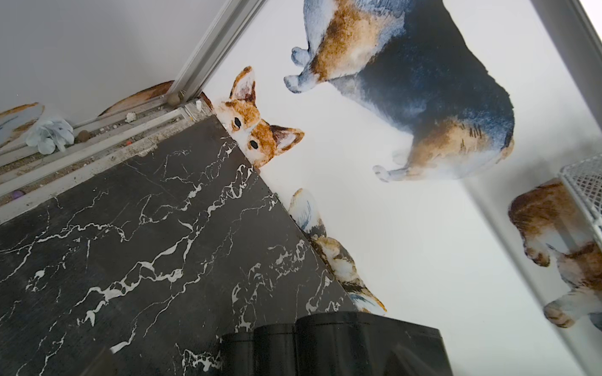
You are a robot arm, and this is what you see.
less depth (the spot at (307, 218) vs the spot at (324, 366)): The spot at (324, 366)
camera depth of the spot at (573, 315): 47.5 centimetres
the spot at (498, 117) observed depth: 39.8 centimetres
the spot at (38, 25) depth value: 19.7 centimetres
direct distance the spot at (498, 117)–the spot at (38, 25): 48.4 centimetres
